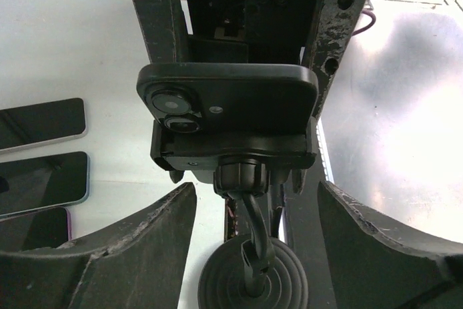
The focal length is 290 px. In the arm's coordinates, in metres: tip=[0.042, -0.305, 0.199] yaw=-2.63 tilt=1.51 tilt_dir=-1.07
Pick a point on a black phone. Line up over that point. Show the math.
Black phone: pixel (37, 230)
Where the gripper would land: (253, 185)
Offset right in the picture ~ -0.218 m
Offset up in the picture ~ 0.036 m (measured parallel to the ground, though from here the point appears below the landing spot)
Picture right, in the arm's axes = (cos(yaw), sin(yaw)) = (cos(-2.63), sin(-2.63)) = (-0.872, -0.490)
Picture up, in the arm's axes = (-sin(yaw), cos(yaw)) = (0.490, -0.872)
Move = offset right * picture right + offset up * picture up = -0.218 * (-0.872, -0.490) + 0.036 * (0.490, -0.872) = (0.208, 0.075) m
Goal = tip + move = (0.042, -0.305) + (0.208, 0.075) = (0.250, -0.230) m
Distance to move = sqrt(0.208**2 + 0.075**2) = 0.221 m
Already lined up (within 0.02 m)? 0.221 >= 0.02, so no
